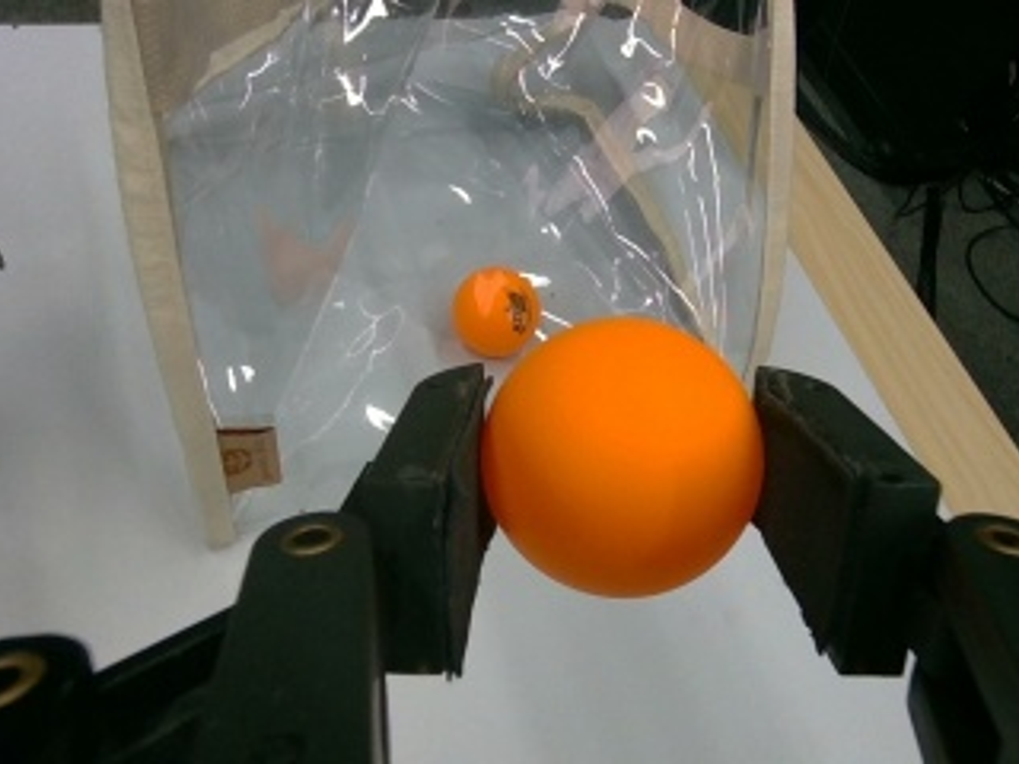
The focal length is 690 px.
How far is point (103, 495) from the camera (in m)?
0.256
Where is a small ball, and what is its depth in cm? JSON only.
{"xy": [498, 313], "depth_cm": 30.2}
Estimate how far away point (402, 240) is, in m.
0.344
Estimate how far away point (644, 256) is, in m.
0.381
